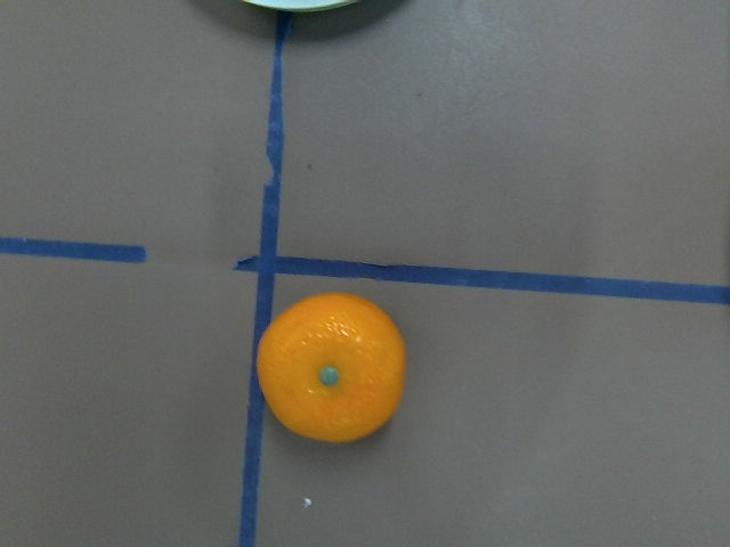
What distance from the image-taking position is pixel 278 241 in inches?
11.87

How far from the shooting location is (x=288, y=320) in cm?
25.5

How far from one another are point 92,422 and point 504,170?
0.910 ft

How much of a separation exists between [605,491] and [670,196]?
0.166 metres

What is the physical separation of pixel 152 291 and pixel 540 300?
22.1 cm

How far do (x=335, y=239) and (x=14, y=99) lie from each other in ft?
0.690

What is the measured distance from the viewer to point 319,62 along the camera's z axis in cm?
30.2

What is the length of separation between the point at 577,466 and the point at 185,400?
22.3 cm

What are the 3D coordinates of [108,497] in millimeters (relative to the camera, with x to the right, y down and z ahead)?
(-149, 131, 305)

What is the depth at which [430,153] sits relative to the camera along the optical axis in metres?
0.297

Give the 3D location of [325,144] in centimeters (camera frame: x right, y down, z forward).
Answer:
(-2.3, -7.3, 30.1)

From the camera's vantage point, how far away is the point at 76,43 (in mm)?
311

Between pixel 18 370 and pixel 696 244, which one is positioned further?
pixel 18 370

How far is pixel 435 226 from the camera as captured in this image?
0.972ft

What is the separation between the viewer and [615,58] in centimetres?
29.2

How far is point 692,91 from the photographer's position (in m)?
0.289

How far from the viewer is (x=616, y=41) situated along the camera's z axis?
0.292 metres

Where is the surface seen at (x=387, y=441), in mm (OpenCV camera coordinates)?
(12, 96, 296)

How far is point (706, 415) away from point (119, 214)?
0.348 m
